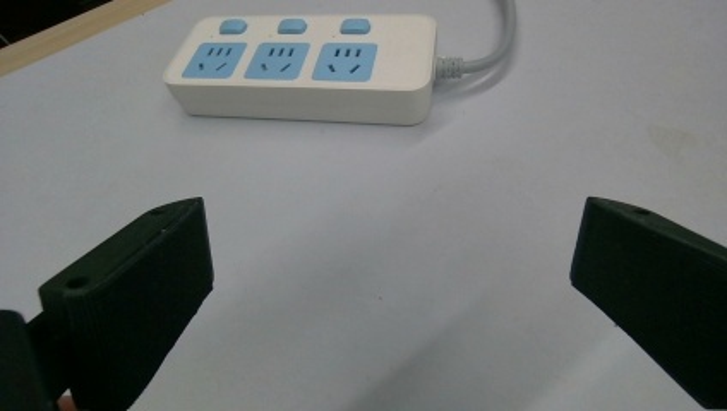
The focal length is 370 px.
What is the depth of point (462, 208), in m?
0.192
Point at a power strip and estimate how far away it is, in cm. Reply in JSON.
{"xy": [300, 67], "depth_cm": 21.9}
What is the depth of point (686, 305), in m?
0.068
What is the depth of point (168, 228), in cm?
7.4
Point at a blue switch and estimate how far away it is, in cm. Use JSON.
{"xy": [357, 26], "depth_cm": 23.1}
